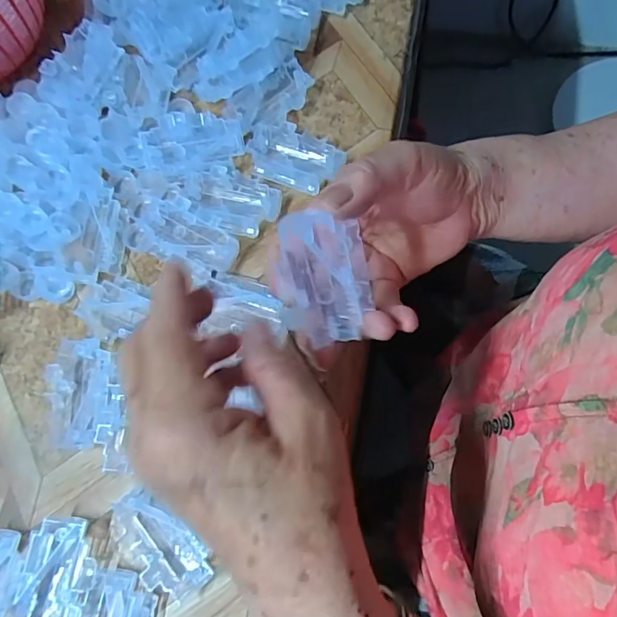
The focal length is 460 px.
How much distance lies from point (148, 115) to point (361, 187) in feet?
0.810

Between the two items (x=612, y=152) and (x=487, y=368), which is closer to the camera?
(x=612, y=152)

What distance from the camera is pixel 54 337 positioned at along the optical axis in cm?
33.5

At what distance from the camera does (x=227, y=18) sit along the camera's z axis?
376mm

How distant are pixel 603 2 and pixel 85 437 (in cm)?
159.1

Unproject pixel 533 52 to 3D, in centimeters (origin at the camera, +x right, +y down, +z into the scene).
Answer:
(66.5, -74.6, 134.5)

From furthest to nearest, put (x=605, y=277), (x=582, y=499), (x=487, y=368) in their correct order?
(x=487, y=368) → (x=605, y=277) → (x=582, y=499)

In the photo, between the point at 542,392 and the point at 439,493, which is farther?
the point at 439,493

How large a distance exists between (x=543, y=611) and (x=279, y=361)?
0.164m

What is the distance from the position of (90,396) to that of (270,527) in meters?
0.199

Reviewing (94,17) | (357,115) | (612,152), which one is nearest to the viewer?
(612,152)

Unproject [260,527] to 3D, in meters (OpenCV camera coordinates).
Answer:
(-0.015, 0.074, 0.153)

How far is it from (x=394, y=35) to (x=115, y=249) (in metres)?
0.274

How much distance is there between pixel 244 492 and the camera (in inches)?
6.11

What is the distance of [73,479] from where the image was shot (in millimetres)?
298

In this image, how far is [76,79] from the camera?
0.390 m

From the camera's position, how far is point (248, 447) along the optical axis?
0.160 meters

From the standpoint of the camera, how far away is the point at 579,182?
27.5cm

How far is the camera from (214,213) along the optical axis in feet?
1.093

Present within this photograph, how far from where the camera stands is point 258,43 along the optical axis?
0.352 meters

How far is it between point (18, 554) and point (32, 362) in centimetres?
11.8

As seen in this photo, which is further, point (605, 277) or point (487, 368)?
point (487, 368)

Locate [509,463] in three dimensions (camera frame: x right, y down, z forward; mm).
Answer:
(113, 87, 241)
